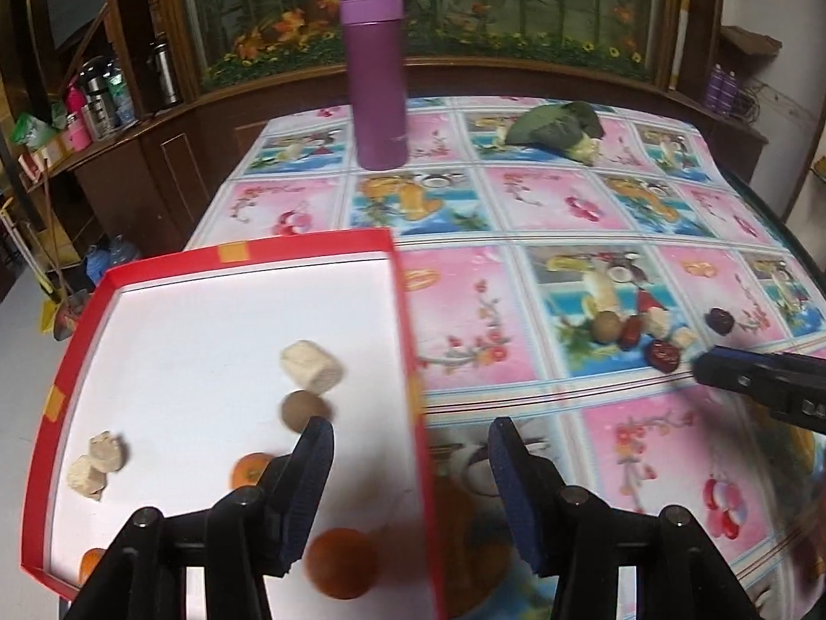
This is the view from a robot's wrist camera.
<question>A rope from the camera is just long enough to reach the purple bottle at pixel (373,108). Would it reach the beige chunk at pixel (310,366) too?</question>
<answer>yes</answer>
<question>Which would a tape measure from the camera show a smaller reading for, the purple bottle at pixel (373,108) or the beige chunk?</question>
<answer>the beige chunk</answer>
